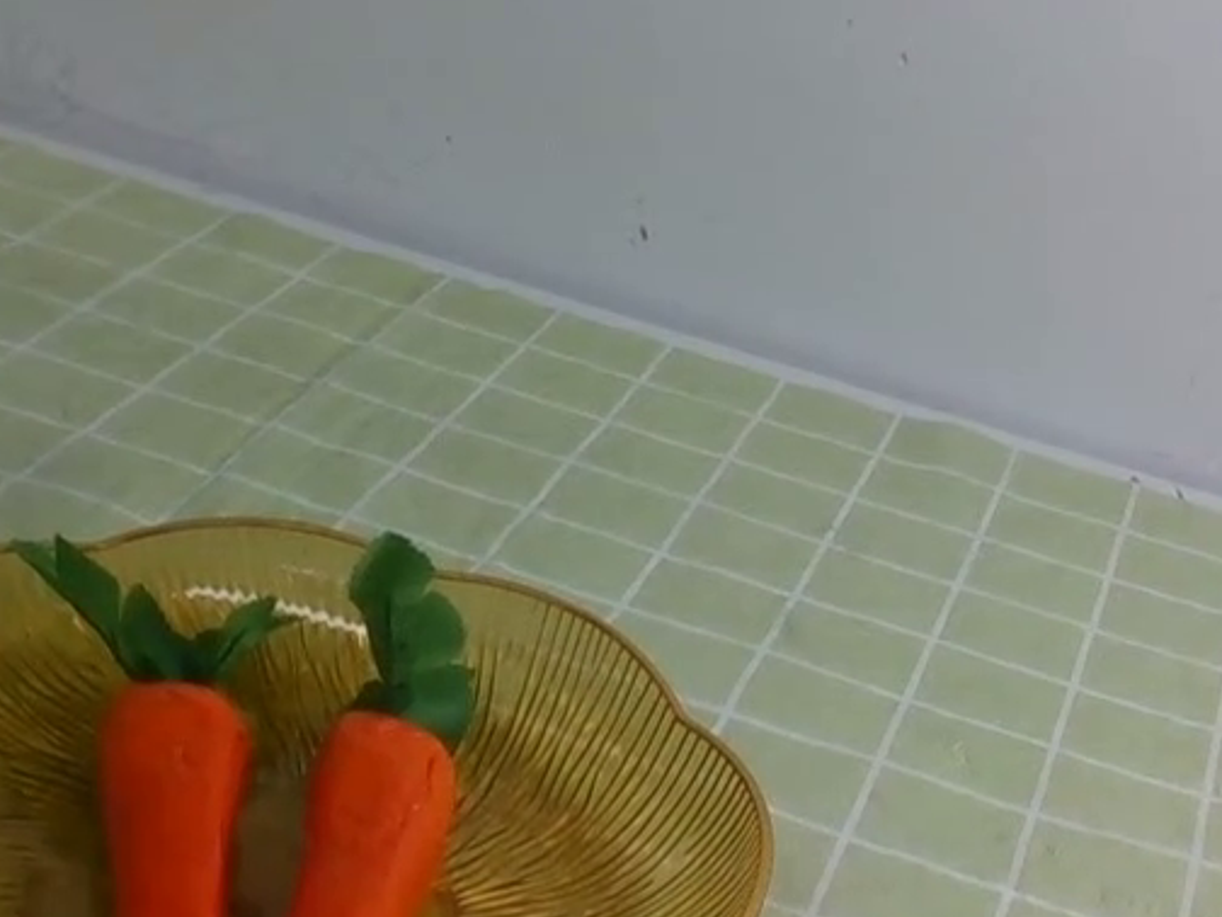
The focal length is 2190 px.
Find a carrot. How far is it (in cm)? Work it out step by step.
Pixel: (384, 767)
Edge pixels: (303, 852), (437, 885)
Size in the image = √((437 − 303)² + (885 − 852)²) = 138 px
Physical size ≈ 3.4 cm
Distance from the camera = focal length × physical size / size in the image = 2190 × 3.4 / 138 = 54.0 cm
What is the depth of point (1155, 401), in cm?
85.8
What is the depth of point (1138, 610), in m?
0.780
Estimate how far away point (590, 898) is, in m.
0.574
